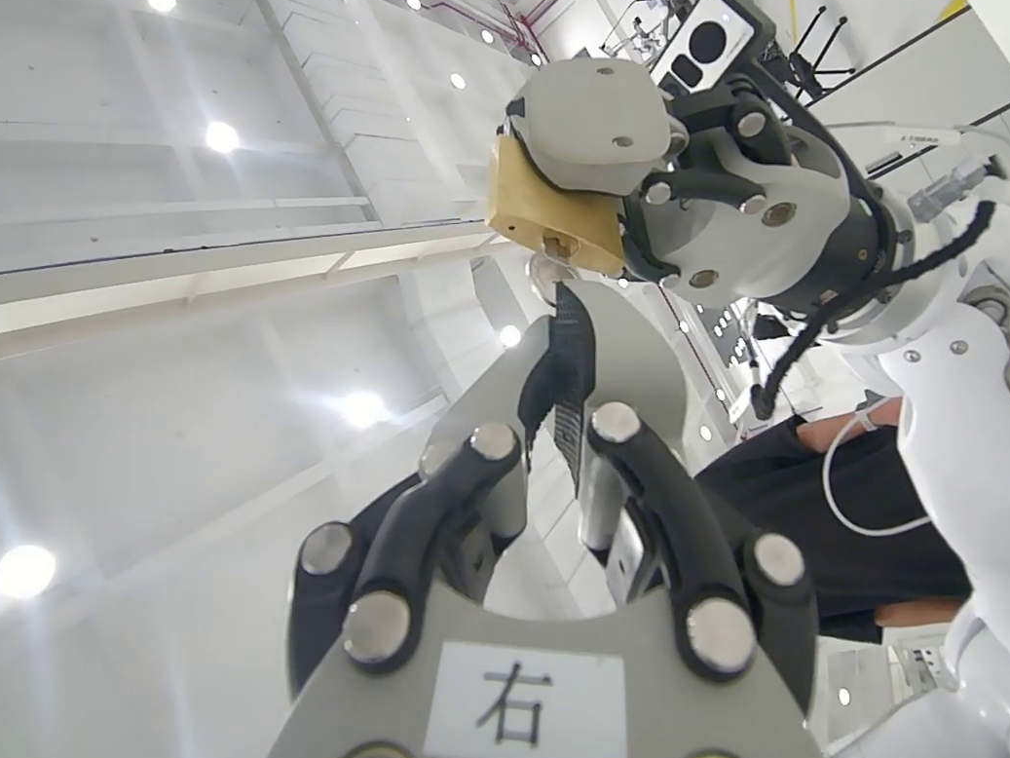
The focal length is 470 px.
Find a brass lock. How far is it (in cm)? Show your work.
Pixel: (547, 212)
Edges: (488, 174), (623, 258)
Span in the image = √((623 - 488)² + (258 - 174)²) = 159 px
Real span ≈ 5.8 cm
Depth = focal length · real span / span in the image = 470 · 5.8 / 159 = 17.1 cm
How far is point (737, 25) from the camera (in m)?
0.21
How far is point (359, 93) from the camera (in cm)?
414.3
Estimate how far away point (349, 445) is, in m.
3.17
